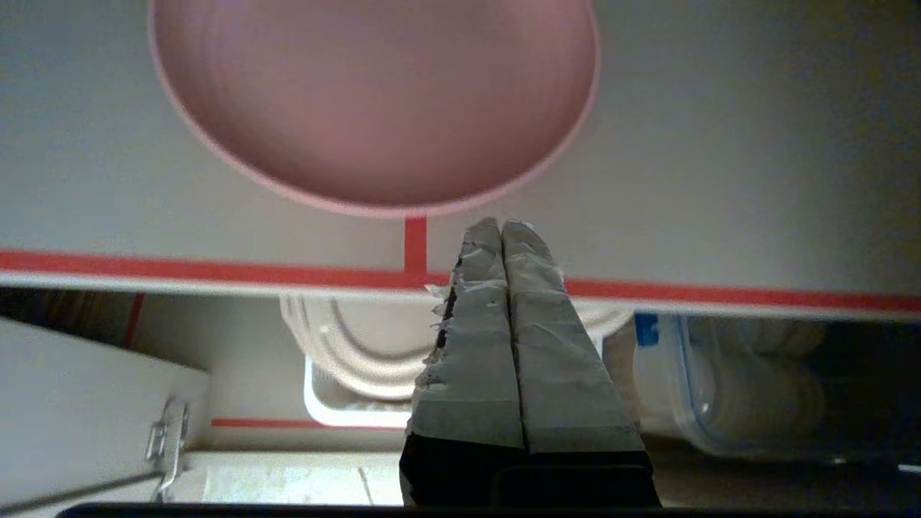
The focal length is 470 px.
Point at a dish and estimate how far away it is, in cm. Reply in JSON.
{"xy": [375, 101], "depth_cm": 21.0}
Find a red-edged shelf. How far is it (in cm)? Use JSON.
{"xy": [720, 293], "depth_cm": 22.0}
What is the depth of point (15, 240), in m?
0.177
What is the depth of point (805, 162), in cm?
24.7
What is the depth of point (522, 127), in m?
0.211
